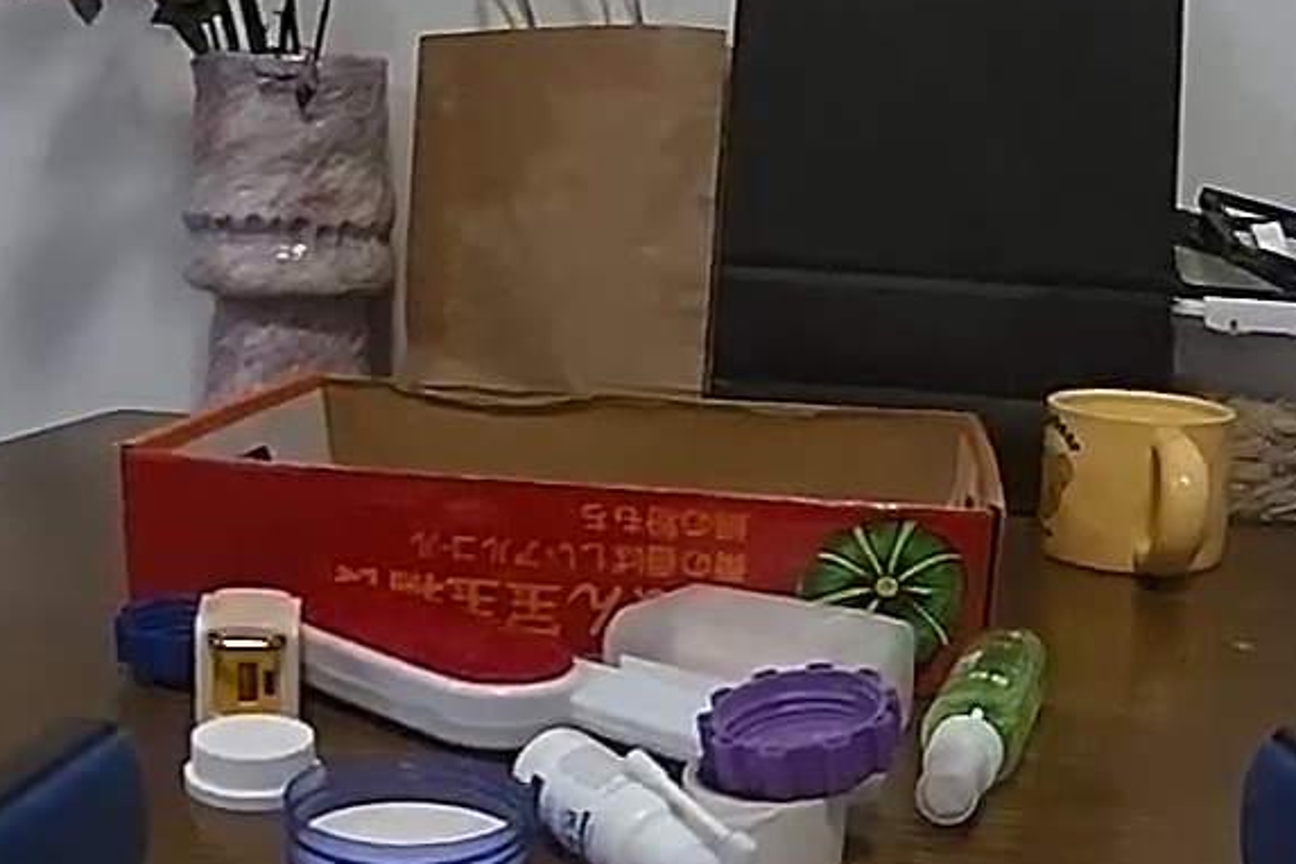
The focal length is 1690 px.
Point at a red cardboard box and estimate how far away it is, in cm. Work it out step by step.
Location: (528, 510)
Edges: (125, 496), (997, 543)
Size in pixels = √((997 − 125)² + (543 − 496)²) = 873 px
Physical size ≈ 32.3 cm
Depth = focal length × physical size / size in pixels = 1690 × 32.3 / 873 = 62.5 cm
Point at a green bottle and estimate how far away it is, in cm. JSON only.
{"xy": [991, 693], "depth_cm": 50.9}
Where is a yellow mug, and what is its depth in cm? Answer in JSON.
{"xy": [1129, 500], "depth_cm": 77.9}
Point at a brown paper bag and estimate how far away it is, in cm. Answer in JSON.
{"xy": [564, 163], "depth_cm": 100.8}
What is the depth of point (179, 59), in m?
1.124
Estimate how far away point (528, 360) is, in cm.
101.0
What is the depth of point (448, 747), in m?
0.523
